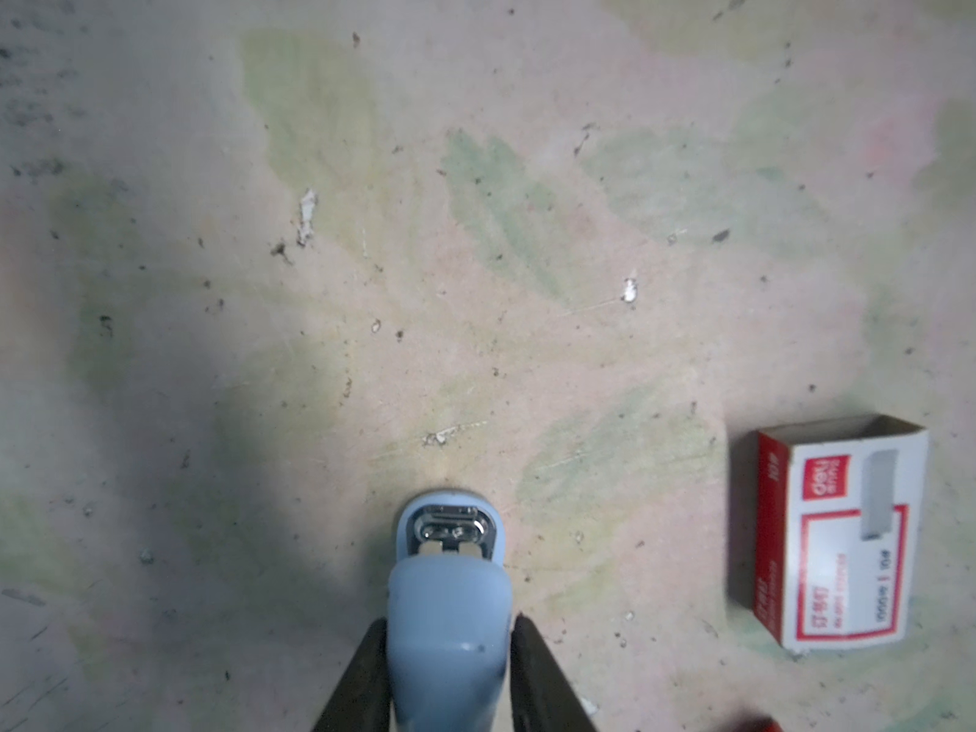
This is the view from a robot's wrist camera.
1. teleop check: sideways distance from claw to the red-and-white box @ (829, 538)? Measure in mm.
91 millimetres right
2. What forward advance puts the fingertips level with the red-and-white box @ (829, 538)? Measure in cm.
around 1.1 centimetres
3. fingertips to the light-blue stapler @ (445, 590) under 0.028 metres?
yep
